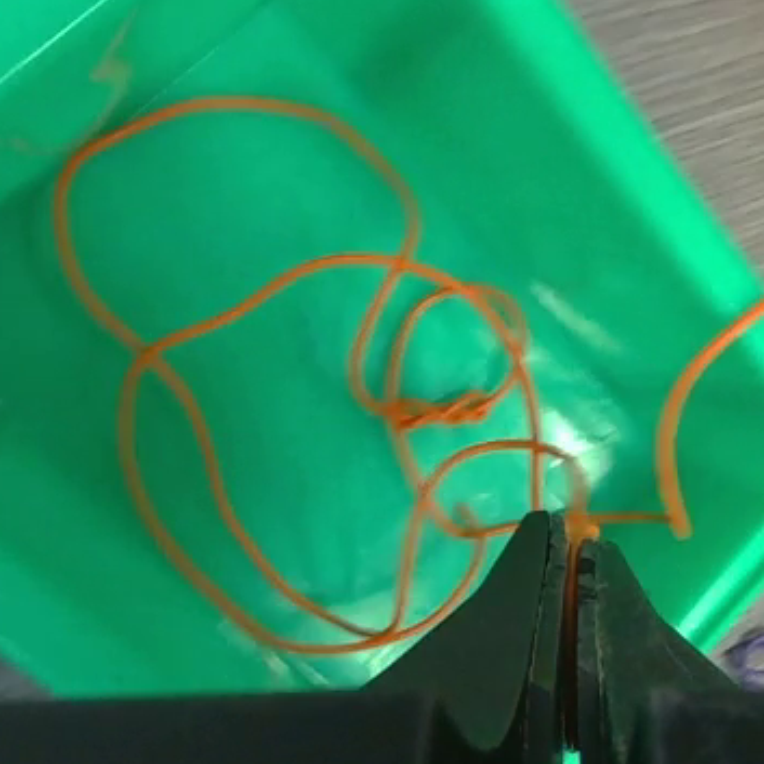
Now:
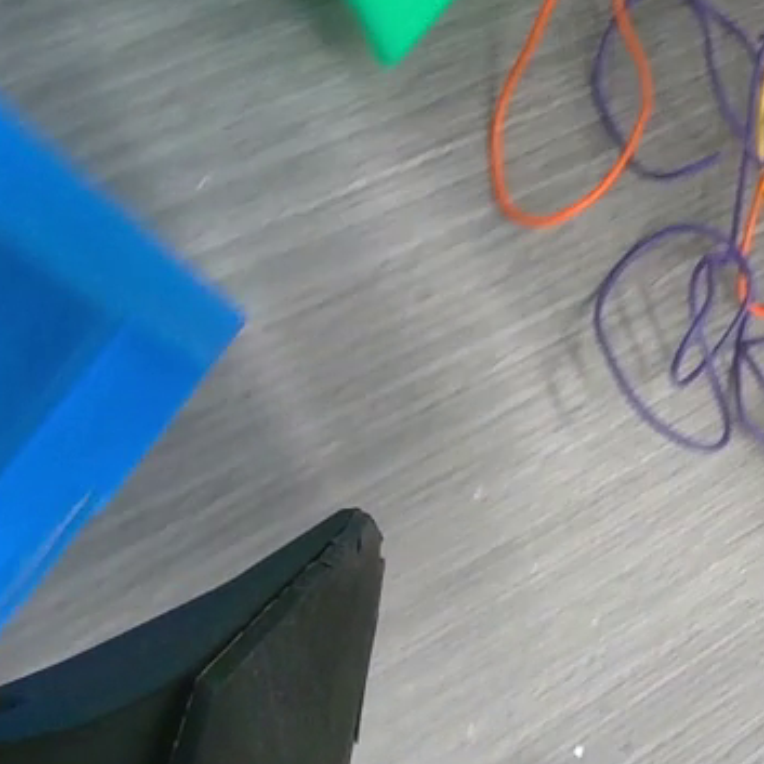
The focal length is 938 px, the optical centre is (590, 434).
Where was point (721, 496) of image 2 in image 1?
out of view
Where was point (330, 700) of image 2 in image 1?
on the gripper
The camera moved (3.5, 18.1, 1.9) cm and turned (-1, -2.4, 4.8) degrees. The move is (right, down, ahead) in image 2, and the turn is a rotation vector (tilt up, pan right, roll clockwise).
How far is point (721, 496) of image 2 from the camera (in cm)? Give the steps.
In image 1: out of view, so can't triangulate
Depth: about 26.8 cm
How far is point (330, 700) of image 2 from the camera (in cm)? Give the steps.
In image 1: it moves with the camera, so can't triangulate
Depth: about 11.6 cm
